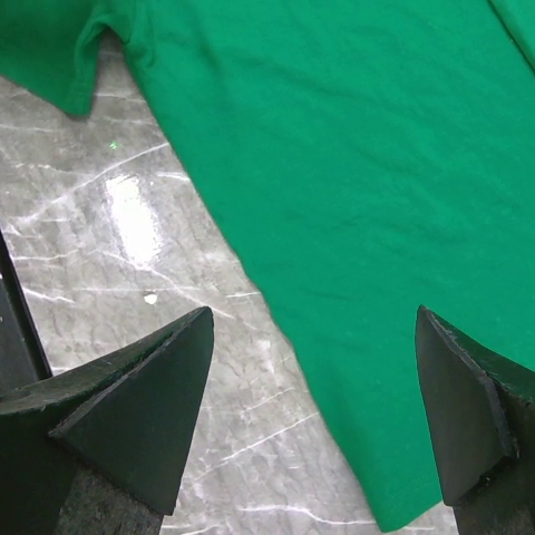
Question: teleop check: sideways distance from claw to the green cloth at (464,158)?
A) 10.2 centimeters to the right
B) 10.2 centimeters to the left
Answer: A

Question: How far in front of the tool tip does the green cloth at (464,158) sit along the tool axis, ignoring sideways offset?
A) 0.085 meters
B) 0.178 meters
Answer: B

